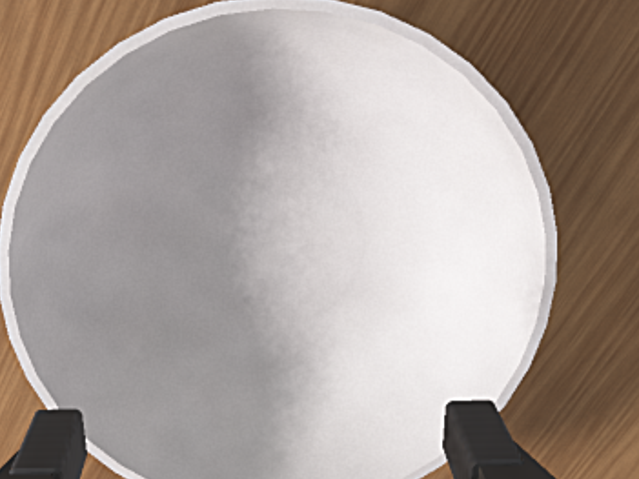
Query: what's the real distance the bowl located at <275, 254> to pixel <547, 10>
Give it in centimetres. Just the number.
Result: 10.4
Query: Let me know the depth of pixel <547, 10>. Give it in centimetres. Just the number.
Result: 24.1
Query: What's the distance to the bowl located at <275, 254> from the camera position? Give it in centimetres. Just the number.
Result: 25.2
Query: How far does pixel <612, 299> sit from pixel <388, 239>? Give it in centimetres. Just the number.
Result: 7.7
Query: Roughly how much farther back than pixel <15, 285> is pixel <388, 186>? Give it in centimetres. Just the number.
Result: 3.6
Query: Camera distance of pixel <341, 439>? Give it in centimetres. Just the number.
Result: 25.5
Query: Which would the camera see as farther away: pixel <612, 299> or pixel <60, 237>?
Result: pixel <612, 299>
